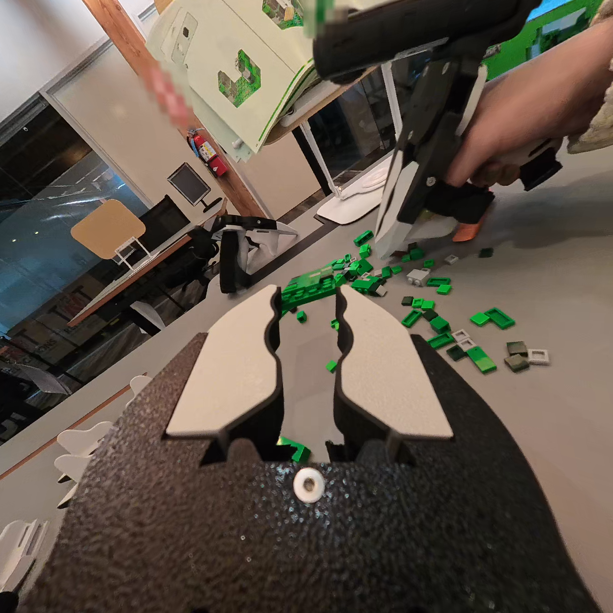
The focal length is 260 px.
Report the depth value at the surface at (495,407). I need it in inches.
5.2 in

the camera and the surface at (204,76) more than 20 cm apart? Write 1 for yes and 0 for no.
1

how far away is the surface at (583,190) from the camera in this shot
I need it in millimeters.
202 mm

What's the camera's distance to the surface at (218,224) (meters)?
0.407 m

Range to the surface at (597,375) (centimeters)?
11.9 cm

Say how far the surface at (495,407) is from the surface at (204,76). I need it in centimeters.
46.3 cm

